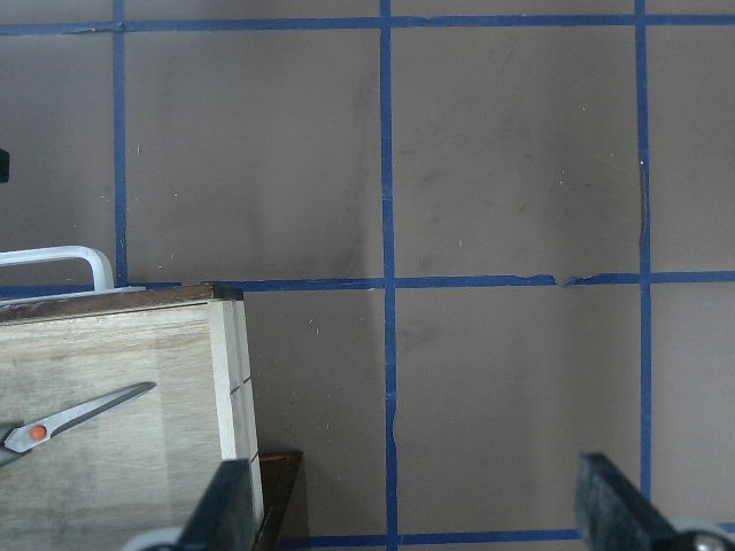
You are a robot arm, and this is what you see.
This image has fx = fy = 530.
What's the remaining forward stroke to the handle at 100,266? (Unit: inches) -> 10.7in
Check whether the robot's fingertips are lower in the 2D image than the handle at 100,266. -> Yes
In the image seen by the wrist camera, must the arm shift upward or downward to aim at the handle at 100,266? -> Up
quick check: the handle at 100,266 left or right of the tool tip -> Left
